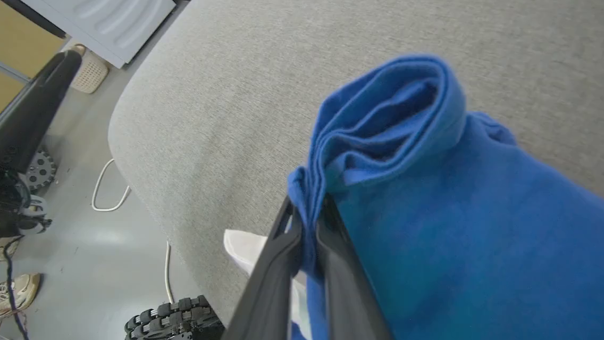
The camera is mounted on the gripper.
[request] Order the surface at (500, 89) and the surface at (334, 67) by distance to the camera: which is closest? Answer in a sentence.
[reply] It's the surface at (500, 89).
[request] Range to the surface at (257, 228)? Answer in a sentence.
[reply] The depth is 21 cm.
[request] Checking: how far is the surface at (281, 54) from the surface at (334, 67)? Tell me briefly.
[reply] Around 6 cm, point to point.
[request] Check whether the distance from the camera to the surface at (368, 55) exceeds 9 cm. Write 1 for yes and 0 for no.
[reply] 1
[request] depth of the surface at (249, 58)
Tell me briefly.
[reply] About 27 cm.
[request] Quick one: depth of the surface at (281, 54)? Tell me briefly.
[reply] 25 cm.
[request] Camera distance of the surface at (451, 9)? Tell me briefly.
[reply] Close to 19 cm.
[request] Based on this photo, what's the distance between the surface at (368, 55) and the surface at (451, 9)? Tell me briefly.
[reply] ~7 cm
